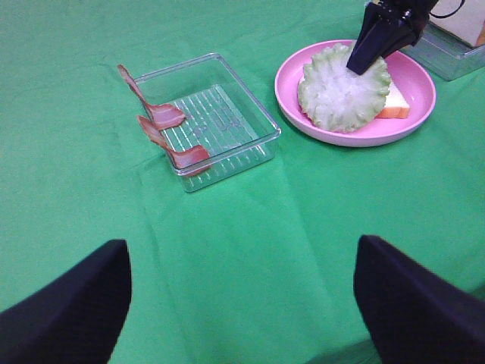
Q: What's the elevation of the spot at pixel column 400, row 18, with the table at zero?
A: Approx. 118 mm.
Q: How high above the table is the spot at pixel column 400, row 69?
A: Approx. 20 mm.
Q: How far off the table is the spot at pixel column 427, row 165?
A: Approx. 0 mm.
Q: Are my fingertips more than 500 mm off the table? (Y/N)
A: N.
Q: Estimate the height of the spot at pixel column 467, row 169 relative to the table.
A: Approx. 0 mm.
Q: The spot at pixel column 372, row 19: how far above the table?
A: Approx. 105 mm.
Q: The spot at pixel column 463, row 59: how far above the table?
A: Approx. 33 mm.
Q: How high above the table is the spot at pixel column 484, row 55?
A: Approx. 25 mm.
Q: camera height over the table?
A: Approx. 355 mm.
